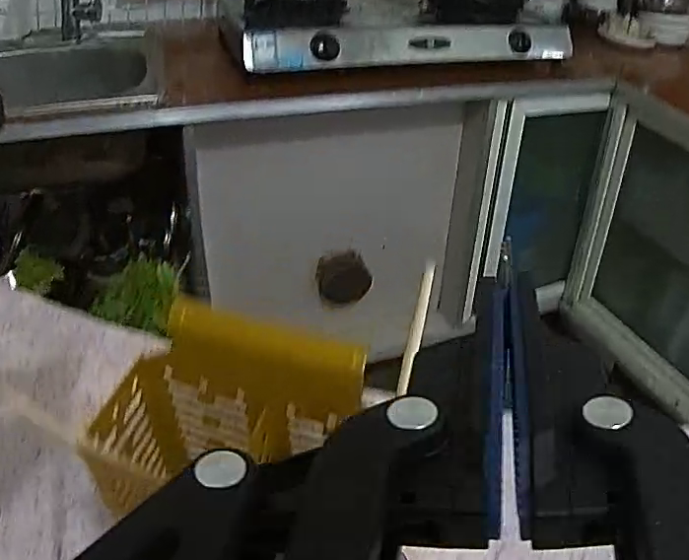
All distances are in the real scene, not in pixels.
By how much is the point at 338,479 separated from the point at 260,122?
1.000 m

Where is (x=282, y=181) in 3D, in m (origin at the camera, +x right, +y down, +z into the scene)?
(-0.116, -0.176, 1.114)

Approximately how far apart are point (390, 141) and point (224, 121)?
33.7 centimetres

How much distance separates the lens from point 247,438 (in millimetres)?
345

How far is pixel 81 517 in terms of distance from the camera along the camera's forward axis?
36.7 centimetres

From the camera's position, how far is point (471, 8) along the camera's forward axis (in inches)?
46.18

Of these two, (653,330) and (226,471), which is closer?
(226,471)

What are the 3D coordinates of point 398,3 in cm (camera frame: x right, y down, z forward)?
(10.1, -58.4, 120.2)

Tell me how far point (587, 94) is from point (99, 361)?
108.8cm

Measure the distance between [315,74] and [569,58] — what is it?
2.031 ft

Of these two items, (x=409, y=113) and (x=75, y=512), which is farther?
(x=409, y=113)

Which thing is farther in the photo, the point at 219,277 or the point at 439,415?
the point at 219,277

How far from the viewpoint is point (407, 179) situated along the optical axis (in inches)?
48.05

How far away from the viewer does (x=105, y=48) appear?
1134 millimetres

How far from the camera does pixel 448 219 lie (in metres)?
1.328

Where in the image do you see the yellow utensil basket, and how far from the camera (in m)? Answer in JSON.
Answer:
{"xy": [222, 414], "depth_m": 0.338}

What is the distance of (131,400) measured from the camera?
31.8cm

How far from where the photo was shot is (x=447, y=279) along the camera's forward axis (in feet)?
4.675
